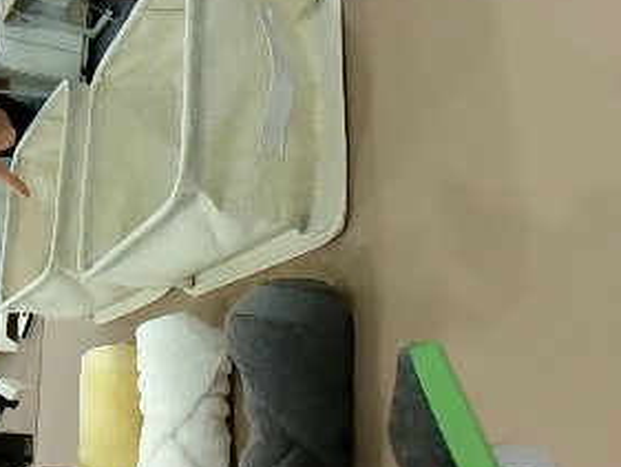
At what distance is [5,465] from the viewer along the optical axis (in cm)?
75.6

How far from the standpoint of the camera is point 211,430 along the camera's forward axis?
0.642 metres

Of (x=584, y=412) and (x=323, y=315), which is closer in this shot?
(x=584, y=412)

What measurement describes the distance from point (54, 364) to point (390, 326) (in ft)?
2.730

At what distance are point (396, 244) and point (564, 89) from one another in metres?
0.159

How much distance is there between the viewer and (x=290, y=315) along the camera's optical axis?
20.60 inches

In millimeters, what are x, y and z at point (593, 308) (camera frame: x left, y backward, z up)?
(-141, -384, -39)

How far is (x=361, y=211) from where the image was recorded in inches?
22.18

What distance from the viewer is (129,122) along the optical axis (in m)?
0.791

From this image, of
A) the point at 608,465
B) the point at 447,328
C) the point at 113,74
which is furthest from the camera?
the point at 113,74

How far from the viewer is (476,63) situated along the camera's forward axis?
0.480 m

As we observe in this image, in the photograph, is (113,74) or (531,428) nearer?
(531,428)

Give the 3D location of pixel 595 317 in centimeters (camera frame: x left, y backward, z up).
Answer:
(-14.1, -38.0, -4.3)

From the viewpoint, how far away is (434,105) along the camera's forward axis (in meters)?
0.511

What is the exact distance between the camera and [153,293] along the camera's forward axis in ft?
2.791

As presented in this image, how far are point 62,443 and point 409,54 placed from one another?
830mm

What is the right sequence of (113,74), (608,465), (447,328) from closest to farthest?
(608,465) < (447,328) < (113,74)

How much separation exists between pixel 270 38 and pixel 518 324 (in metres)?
0.279

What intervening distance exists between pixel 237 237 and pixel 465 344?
0.635 ft

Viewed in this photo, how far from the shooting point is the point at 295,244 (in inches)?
23.83

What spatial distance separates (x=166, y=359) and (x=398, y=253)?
0.761 feet

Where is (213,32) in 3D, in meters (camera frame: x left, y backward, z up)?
(0.066, -0.546, 0.140)
